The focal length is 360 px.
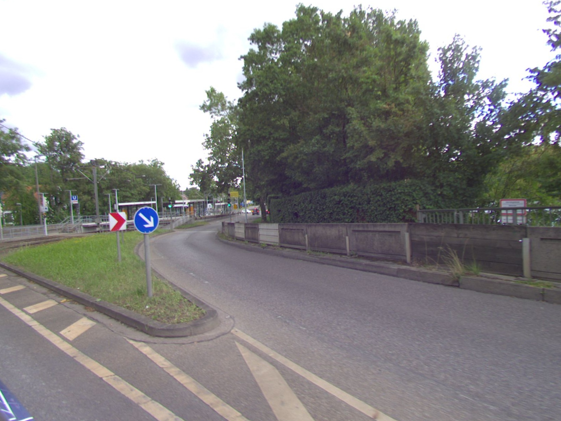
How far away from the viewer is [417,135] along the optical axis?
33.6ft

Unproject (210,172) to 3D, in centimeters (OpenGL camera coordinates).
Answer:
(-784, 418, -4011)

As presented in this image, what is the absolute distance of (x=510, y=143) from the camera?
30.2 ft

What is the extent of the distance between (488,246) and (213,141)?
3344 cm

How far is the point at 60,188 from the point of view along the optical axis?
5796cm

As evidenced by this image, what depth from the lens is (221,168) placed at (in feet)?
131

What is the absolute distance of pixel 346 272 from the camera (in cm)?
942

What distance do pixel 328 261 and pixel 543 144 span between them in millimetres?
7281

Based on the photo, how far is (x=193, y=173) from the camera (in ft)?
130

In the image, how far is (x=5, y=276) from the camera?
10599mm

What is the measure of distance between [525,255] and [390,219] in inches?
183

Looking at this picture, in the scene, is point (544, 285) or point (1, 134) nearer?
point (544, 285)

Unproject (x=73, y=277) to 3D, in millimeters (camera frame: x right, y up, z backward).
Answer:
(-4994, -1566, -8610)

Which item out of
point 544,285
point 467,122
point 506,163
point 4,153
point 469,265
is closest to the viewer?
point 544,285

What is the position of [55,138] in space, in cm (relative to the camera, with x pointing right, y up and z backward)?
(-3532, 1098, -5619)

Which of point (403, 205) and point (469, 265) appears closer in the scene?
point (469, 265)

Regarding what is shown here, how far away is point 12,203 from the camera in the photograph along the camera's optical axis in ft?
171

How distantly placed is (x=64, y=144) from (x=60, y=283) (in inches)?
2195

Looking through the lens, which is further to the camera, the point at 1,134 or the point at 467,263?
the point at 1,134

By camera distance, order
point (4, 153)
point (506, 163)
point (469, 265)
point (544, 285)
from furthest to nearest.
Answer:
point (4, 153)
point (506, 163)
point (469, 265)
point (544, 285)

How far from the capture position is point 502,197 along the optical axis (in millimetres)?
11439

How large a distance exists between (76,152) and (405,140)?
5764cm

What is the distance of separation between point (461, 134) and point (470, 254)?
3.91 metres
